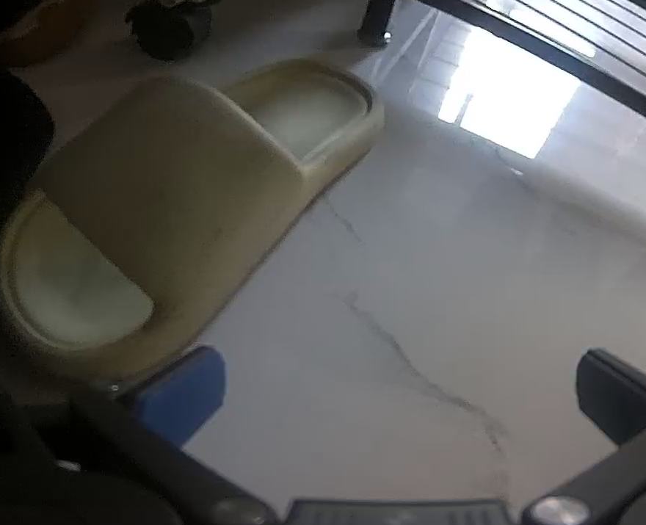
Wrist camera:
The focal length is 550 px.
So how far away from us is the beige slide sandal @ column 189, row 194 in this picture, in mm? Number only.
200
